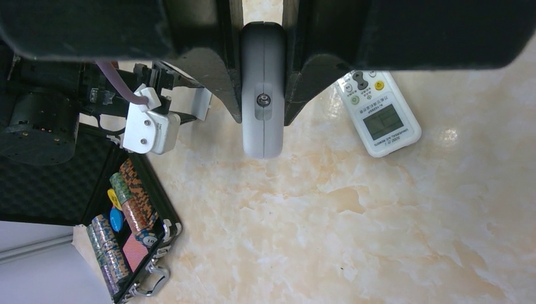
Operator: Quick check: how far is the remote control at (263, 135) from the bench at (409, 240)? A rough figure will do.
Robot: 22 cm
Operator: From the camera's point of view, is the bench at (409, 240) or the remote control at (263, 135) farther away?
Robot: the bench
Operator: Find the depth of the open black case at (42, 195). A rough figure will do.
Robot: 58 cm
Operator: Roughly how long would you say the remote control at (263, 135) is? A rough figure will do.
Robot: 5 cm
